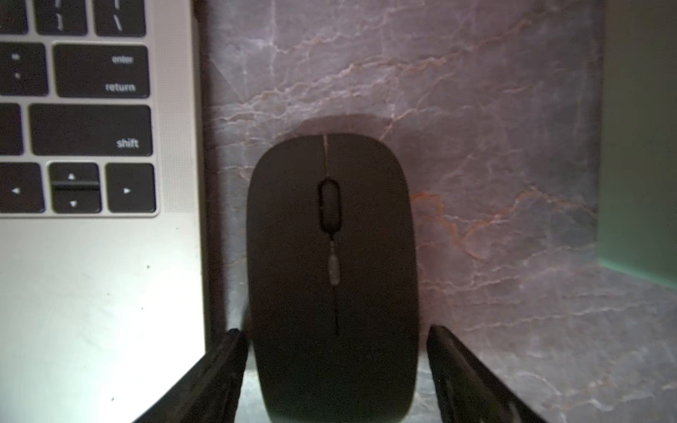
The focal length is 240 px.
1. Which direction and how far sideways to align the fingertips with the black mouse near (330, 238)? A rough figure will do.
2 millimetres to the left
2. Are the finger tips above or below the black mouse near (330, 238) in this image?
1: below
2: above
1
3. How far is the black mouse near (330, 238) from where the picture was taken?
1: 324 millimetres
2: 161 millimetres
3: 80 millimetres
3
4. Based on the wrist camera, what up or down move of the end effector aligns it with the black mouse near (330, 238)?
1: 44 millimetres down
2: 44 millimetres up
2
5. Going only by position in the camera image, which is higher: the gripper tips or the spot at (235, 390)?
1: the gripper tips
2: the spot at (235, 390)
1
